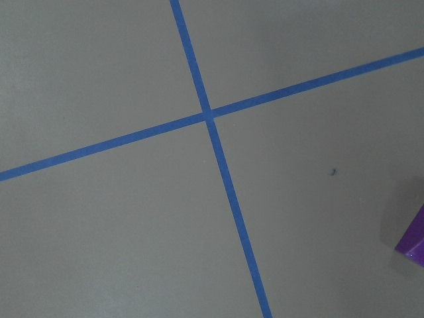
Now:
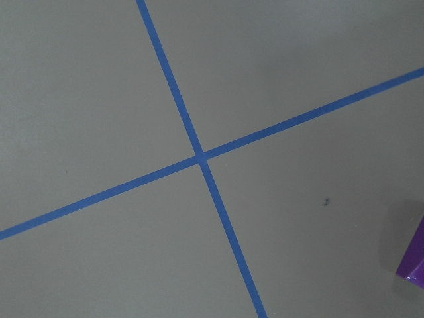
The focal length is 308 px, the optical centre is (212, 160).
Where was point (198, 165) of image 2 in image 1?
[204, 122]
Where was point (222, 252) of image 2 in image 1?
[222, 214]
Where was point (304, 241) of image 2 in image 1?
[306, 210]
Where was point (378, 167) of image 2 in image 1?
[390, 140]
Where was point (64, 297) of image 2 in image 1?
[55, 247]
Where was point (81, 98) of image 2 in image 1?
[83, 39]
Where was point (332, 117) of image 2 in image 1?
[349, 84]
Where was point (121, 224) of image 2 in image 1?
[119, 178]
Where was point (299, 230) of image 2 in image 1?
[302, 198]
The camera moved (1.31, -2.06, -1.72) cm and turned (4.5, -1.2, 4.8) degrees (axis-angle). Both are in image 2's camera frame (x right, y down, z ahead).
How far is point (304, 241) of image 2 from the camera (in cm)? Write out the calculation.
Same point in image 1: (306, 210)
Lens distortion: small
With the camera's turn undone = (306, 210) rotated by (-4.5, 1.2, -4.8) degrees = (320, 227)
Parallax in x = 320 − 304 = 16 px
Pixels from centre = 320 − 212 = 108 px
Depth = (focal length × move right − pixels from centre × move ahead) ÷ parallax = (308 × 1.31 − 108 × (-1.72)) ÷ 16 = (403.48 − (-185.76)) ÷ 16 = 589.24 ÷ 16 = 36.8 cm
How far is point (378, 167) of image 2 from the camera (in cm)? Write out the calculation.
Same point in image 1: (390, 140)
Lens distortion: small
With the camera's turn undone = (390, 140) rotated by (-4.5, 1.2, -4.8) degrees = (397, 149)
Parallax in x = 397 − 378 = 19 px
Pixels from centre = 397 − 212 = 185 px
Depth = (focal length × move right − pixels from centre × move ahead) ÷ parallax = (308 × 1.31 − 185 × (-1.72)) ÷ 19 = (403.48 − (-318.2)) ÷ 19 = 721.68 ÷ 19 = 38.0 cm
